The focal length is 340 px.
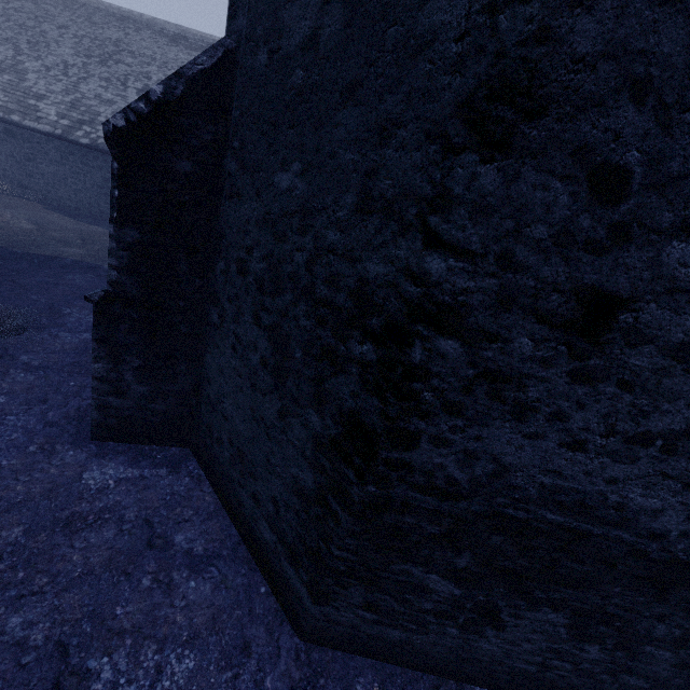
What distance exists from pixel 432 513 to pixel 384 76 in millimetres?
3038

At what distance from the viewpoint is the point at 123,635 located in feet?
10.4

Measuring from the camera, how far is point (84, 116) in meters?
14.5

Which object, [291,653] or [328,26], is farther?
[291,653]

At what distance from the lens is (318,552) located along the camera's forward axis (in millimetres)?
3127

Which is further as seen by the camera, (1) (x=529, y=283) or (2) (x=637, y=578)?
(2) (x=637, y=578)

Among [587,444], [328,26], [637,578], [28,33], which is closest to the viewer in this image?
[587,444]

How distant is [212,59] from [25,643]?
551cm

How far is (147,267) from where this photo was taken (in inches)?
159

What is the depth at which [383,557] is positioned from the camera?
2908mm

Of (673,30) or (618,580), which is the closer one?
(673,30)

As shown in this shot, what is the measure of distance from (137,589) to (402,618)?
2.68 metres

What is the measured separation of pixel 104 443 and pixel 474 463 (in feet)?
16.8

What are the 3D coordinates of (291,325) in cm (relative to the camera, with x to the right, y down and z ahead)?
(-48, -18, 308)

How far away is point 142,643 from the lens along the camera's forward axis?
3.17 m

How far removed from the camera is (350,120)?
92.8 inches

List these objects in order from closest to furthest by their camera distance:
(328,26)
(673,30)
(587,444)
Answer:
(673,30) < (587,444) < (328,26)

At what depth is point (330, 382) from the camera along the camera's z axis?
109 inches

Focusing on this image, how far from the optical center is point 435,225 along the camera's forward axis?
6.51 feet

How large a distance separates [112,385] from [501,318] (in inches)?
191

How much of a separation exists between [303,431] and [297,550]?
1266 millimetres

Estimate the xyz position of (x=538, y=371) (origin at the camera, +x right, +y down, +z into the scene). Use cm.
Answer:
(119, 16, 212)

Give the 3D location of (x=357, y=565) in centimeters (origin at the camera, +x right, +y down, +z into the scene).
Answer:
(11, 190, 298)
